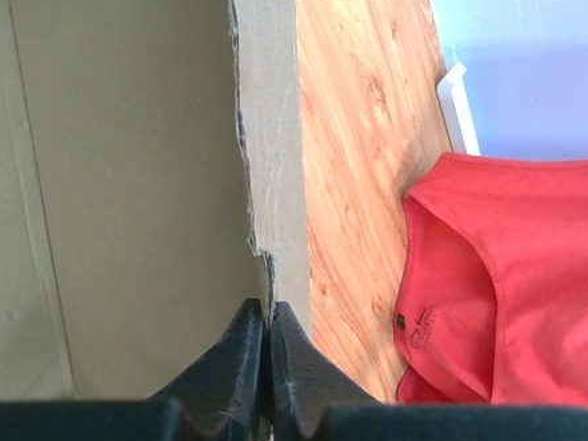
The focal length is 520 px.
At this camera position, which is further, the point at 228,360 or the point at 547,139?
the point at 547,139

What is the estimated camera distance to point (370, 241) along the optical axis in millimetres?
554

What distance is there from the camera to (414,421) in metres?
0.03

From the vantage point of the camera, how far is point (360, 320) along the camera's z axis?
1.818 ft

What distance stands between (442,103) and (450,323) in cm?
26.7

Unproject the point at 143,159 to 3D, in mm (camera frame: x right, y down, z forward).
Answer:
(-60, -24, 205)

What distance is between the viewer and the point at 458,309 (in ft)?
1.83

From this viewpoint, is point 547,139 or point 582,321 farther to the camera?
point 547,139

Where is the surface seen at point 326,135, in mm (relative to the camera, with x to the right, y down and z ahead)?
(29, -77, 478)

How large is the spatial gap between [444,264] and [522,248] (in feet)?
0.30

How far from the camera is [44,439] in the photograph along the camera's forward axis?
3.1 cm

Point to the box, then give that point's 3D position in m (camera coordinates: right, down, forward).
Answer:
(115, 127), at (-0.073, -0.038, 0.210)

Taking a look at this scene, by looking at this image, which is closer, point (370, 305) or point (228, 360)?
point (228, 360)

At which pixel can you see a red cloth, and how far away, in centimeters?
(555, 300), 48.7 centimeters

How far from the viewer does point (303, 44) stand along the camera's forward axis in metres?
0.44

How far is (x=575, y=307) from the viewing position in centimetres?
47.4

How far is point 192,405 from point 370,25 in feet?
1.64

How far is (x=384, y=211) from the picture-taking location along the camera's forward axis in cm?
57.2
